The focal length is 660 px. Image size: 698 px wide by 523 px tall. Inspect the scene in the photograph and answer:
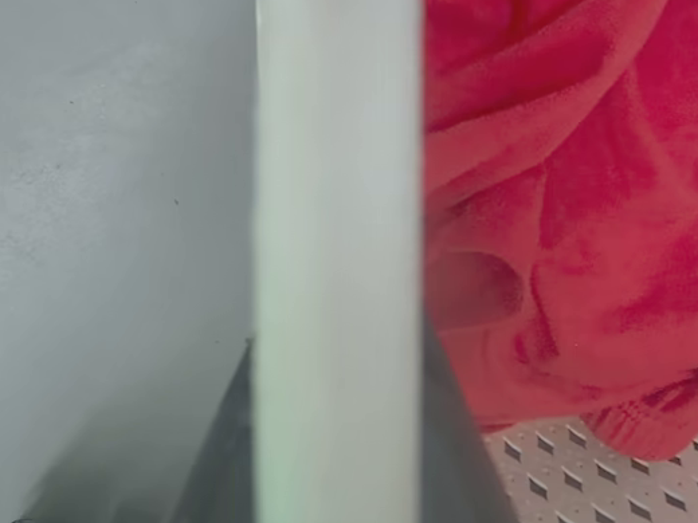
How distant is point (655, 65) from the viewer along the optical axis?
0.489 ft

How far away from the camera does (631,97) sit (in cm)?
14.6

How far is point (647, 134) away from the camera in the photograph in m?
0.148

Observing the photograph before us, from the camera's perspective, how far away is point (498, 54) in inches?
5.27
